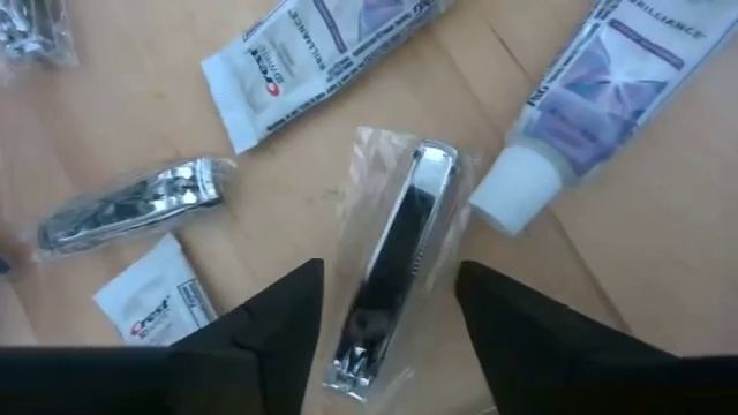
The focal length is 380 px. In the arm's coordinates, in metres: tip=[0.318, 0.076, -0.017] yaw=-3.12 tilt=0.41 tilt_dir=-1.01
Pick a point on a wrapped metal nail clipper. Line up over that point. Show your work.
Wrapped metal nail clipper: pixel (397, 249)
Where the gripper would land: (402, 272)
Error right in the picture ≈ 0.000 m
Error up in the picture ≈ 0.008 m
Picture right, in the arm's axes = (cos(yaw), sin(yaw)) = (cos(-3.12), sin(-3.12)) = (-1.000, -0.022)
Picture up, in the arm's axes = (-sin(yaw), cos(yaw)) = (0.022, -1.000)
Move = error right · picture right + error up · picture up = 0.000 · (-1.000, -0.022) + 0.008 · (0.022, -1.000) = (0.000, -0.008) m
New position = tip + move = (0.318, 0.076) + (0.000, -0.008) = (0.318, 0.068) m
Distance to move = √(0.000² + (-0.008)²) = 0.008 m
Lined up to begin with (within 0.02 m)? 0.008 < 0.02, so yes
